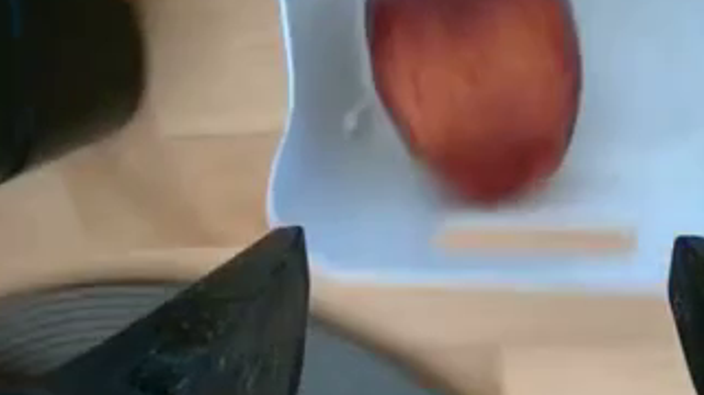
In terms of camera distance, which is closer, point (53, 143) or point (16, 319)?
point (53, 143)

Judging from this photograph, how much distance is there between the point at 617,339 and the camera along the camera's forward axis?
266 millimetres

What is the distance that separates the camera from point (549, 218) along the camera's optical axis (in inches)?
10.05

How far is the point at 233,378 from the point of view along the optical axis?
6.8 centimetres

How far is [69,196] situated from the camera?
0.31 metres

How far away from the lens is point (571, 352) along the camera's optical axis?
0.27 metres

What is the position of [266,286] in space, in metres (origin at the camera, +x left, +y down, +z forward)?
(0.009, 0.010, 0.081)

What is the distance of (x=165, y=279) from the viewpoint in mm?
315

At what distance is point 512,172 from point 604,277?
0.288 ft

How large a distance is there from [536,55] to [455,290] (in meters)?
0.12

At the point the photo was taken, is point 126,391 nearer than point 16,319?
Yes

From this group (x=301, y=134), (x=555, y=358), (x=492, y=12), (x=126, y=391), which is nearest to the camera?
(x=126, y=391)

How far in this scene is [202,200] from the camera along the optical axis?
0.29 m

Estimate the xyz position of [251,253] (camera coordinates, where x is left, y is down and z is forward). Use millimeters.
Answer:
(12, 7, 93)

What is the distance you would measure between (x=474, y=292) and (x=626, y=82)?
99 millimetres

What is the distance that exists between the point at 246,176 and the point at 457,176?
0.359 feet

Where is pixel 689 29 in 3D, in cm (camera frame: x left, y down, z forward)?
(-10.9, -5.4, 21.5)

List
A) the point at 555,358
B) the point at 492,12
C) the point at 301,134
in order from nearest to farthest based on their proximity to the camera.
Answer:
the point at 492,12, the point at 301,134, the point at 555,358

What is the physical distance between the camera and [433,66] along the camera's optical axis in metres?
0.18

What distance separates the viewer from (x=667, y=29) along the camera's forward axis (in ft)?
0.71

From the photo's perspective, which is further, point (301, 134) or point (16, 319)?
point (16, 319)

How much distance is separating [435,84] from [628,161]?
9.3 cm
